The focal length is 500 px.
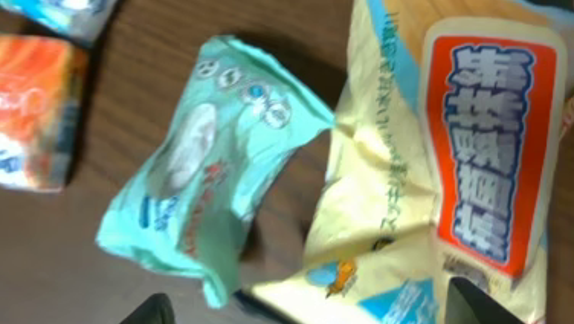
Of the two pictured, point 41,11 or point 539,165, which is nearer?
point 539,165

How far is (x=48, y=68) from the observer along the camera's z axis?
23.5 cm

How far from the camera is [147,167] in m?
0.220

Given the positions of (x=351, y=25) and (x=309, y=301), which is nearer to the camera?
(x=309, y=301)

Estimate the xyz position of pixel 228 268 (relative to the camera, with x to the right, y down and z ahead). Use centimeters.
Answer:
(-2.6, 4.7, 22.0)

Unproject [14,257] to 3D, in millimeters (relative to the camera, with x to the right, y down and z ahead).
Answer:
(-142, 50, 261)

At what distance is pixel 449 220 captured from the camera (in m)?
0.193

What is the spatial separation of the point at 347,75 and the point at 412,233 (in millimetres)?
88

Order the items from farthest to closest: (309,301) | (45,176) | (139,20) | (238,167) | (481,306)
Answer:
(139,20) → (45,176) → (238,167) → (309,301) → (481,306)

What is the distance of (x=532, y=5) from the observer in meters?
0.177

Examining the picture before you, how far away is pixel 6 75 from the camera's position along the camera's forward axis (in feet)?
0.760

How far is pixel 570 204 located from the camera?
0.747ft

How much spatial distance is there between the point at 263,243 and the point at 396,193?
0.076m

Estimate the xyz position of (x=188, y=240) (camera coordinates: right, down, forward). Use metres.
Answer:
(-0.041, 0.033, 0.209)

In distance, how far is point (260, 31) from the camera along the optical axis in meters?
0.253

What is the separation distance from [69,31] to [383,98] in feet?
0.515

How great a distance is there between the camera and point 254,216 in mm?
244

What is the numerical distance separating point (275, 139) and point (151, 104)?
0.256ft

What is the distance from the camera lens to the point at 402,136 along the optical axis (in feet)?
0.636

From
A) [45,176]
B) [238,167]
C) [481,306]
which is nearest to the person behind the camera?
[481,306]

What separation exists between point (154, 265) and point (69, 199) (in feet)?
0.229

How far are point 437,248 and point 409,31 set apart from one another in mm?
85

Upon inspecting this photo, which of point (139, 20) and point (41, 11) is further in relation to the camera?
point (139, 20)
